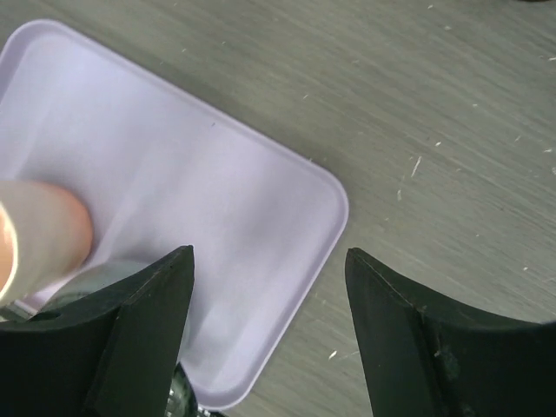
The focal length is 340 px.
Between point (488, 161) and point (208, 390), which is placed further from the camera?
point (208, 390)

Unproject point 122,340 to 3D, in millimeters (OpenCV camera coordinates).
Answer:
(-36, 30, 80)

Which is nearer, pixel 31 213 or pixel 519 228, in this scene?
pixel 31 213

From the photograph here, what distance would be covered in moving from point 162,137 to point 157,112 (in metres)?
0.02

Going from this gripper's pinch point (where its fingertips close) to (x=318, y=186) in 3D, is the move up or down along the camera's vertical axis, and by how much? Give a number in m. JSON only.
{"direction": "up", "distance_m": 0.039}

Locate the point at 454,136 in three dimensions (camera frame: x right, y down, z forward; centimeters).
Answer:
(14.5, -6.1, 27.1)

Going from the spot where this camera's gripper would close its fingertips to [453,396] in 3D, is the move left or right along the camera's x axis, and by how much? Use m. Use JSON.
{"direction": "right", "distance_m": 0.037}

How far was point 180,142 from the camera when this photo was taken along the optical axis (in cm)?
27.9

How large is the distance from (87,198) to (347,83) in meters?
0.23

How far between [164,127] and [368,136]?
0.17 meters

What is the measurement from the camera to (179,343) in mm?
129

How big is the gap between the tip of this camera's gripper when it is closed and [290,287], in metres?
0.14

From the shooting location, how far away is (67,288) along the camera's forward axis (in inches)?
8.26

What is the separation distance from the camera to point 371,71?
27.1cm

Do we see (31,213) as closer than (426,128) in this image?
Yes

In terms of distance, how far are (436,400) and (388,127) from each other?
23.6cm

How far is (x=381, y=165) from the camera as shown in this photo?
0.28 m

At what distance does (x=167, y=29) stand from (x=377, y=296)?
0.27 meters

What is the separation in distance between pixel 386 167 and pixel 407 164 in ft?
0.06

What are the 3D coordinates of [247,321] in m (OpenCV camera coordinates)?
(-0.022, 0.091, 0.286)

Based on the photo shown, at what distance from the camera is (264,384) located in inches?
11.47

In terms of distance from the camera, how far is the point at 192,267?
5.91 inches

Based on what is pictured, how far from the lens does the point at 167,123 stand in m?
0.28

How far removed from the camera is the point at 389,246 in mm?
279

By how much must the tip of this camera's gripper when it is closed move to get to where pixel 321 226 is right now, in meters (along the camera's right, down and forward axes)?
(0.041, -0.007, 0.128)
